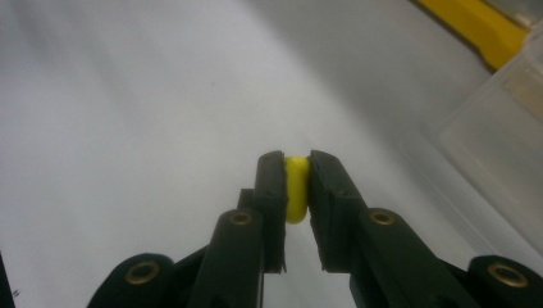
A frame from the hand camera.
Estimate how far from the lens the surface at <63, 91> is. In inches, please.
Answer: 6.9 inches
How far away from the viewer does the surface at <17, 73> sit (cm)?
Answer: 18.2 centimetres
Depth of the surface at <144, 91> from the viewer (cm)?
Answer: 17.5 centimetres
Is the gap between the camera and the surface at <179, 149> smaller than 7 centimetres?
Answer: nope
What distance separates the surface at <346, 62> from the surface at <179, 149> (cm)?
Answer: 11.8 centimetres
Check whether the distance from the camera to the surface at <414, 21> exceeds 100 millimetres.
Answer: yep
